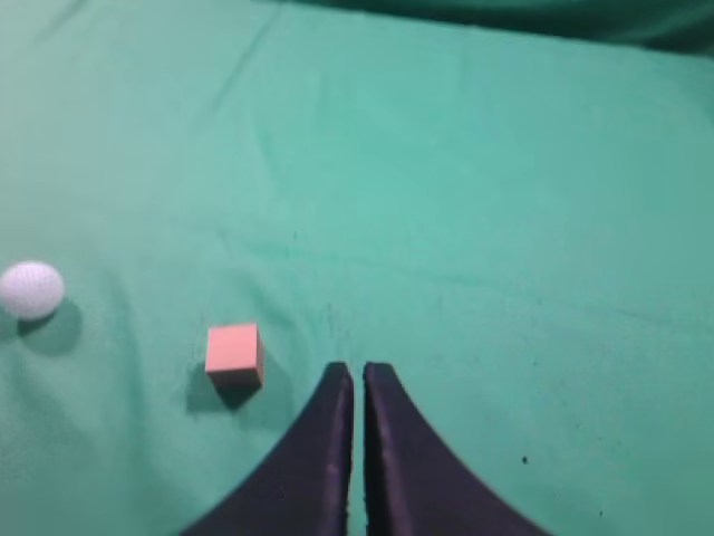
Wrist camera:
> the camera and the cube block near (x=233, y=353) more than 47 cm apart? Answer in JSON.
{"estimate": false}
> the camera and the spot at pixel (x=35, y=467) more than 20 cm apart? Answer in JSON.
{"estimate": true}
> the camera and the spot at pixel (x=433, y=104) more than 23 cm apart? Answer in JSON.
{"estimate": true}
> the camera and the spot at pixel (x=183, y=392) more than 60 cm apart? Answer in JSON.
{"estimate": false}
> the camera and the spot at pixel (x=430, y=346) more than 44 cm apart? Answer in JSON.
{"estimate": false}
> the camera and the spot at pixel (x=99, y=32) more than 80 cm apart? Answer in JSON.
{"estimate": false}
